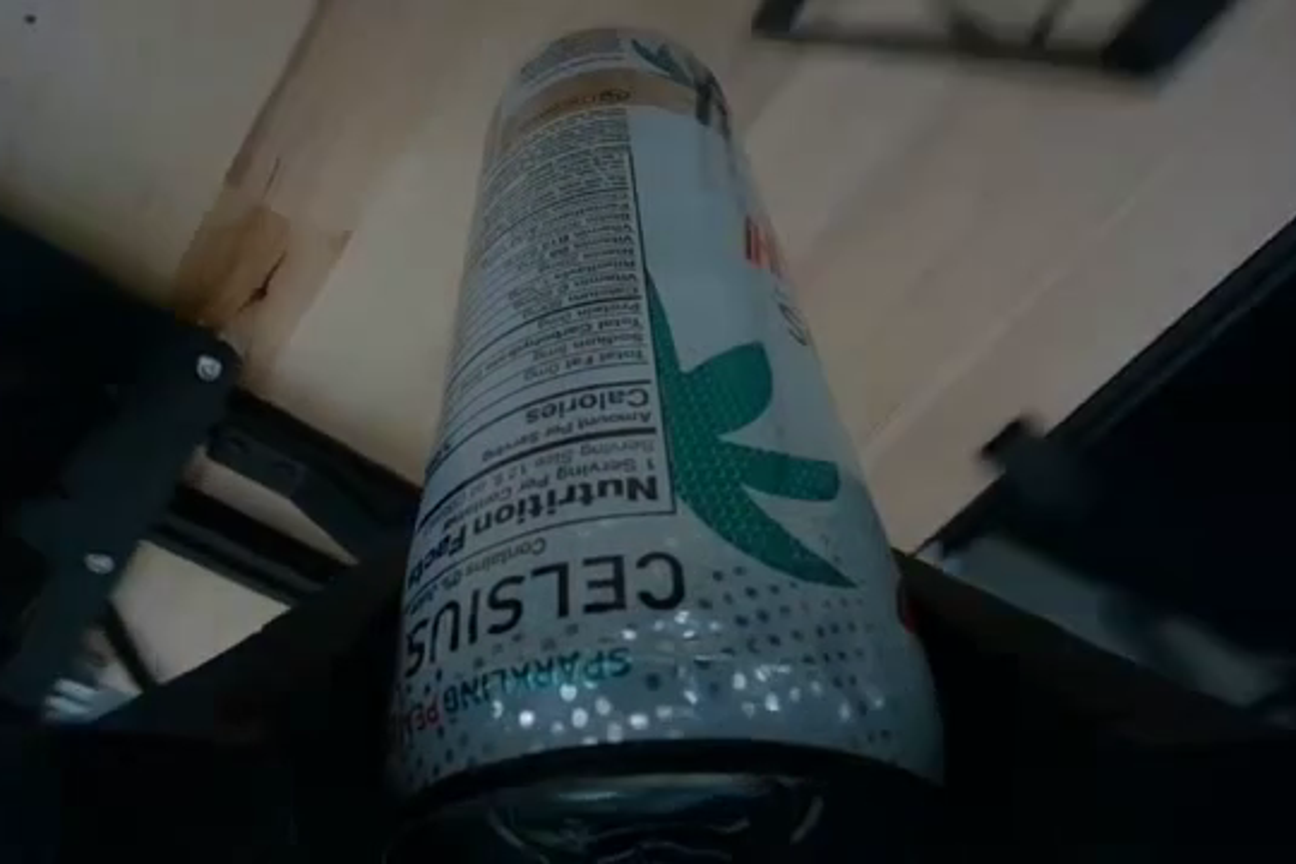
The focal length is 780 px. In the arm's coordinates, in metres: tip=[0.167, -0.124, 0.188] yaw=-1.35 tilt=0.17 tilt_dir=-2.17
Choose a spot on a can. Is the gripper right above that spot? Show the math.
Can: pixel (658, 644)
Going straight down, the gripper lands at: (531, 245)
Offset right in the image ~ -0.006 m (measured parallel to the ground, though from here the point appears right of the landing spot)
Offset up in the image ~ 0.021 m (measured parallel to the ground, though from here the point appears below the landing spot)
Image right, in the arm's axes = (cos(yaw), sin(yaw)) = (cos(-1.35), sin(-1.35)) = (0.219, -0.976)
Image up, in the arm's axes = (-sin(yaw), cos(yaw)) = (0.976, 0.219)
Move = offset right * image right + offset up * image up = -0.006 * (0.219, -0.976) + 0.021 * (0.976, 0.219) = (0.019, 0.010) m
New position = tip + move = (0.167, -0.124) + (0.019, 0.010) = (0.186, -0.114) m
Length of the move = sqrt(0.019**2 + 0.010**2) = 0.021 m
Lined up (within 0.02 m)? 0.021 >= 0.02, so no
